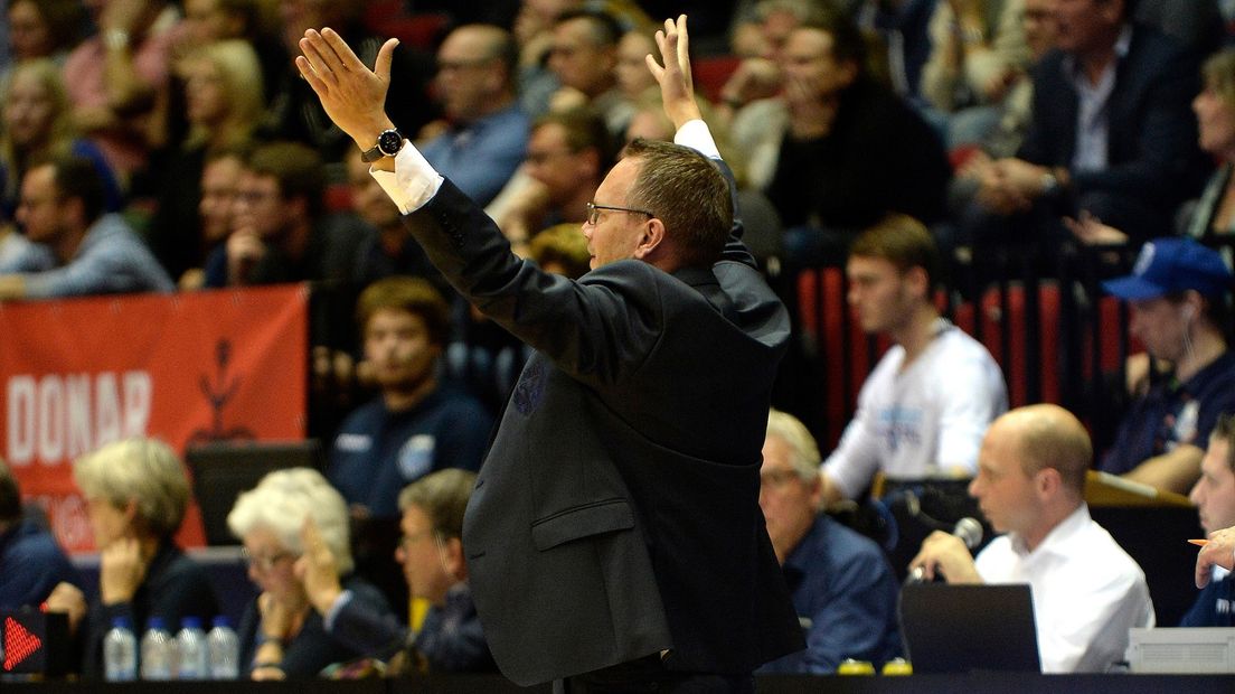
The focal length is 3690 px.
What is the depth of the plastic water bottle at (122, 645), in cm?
1286.7
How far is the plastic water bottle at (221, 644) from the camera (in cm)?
1292.2
